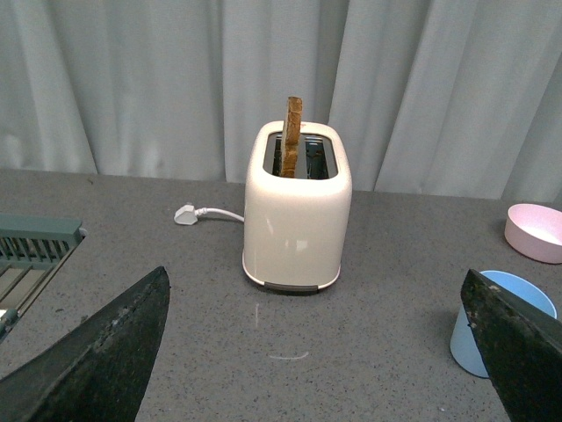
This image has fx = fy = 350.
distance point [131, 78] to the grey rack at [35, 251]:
0.34m
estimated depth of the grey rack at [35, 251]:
0.58m
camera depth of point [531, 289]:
0.38m
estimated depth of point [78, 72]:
0.64m
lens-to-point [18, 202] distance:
0.64m
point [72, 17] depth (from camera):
0.59m
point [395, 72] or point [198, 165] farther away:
point [198, 165]
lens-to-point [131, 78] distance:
0.64m
